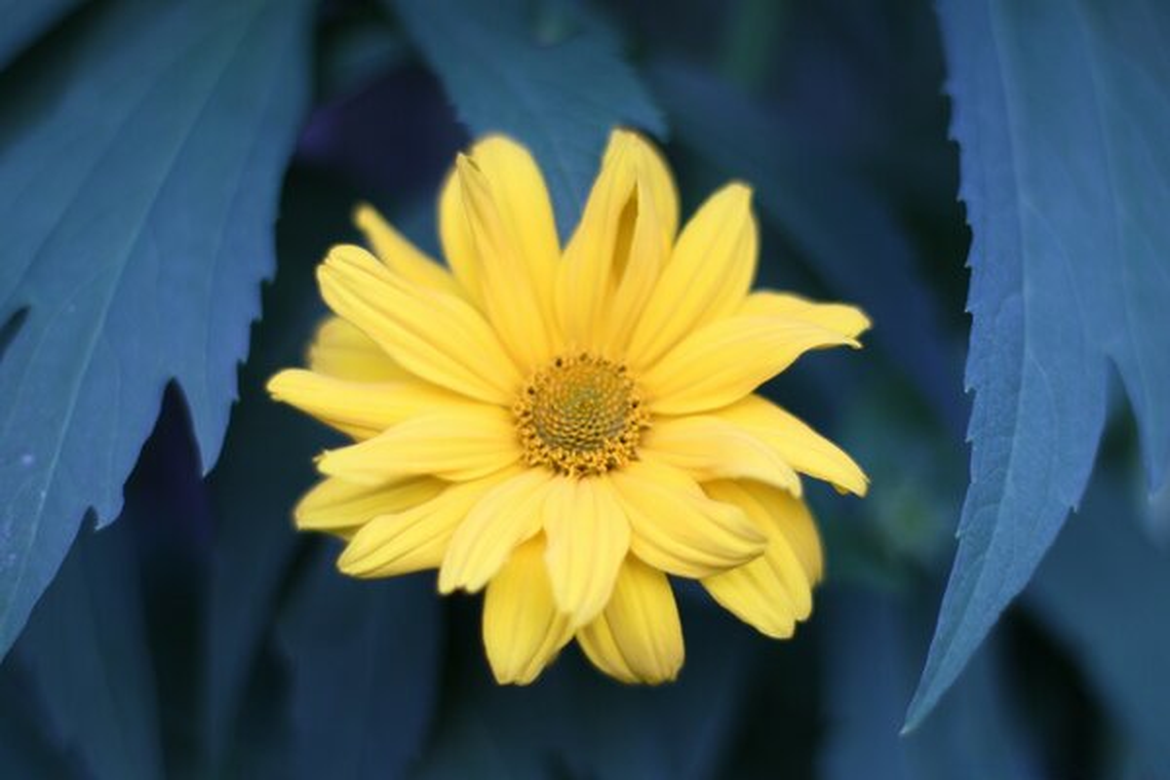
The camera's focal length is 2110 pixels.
Does the gap between the lens and the yellow flower at 574,412 exceed 180mm? -> Yes.
The yellow disc floret at 580,416 or pixel 1092,621, farther from camera? -> Pixel 1092,621.
how far away is the yellow petal at 730,361 from the camera in this shot
Use mm. -> About 245mm.
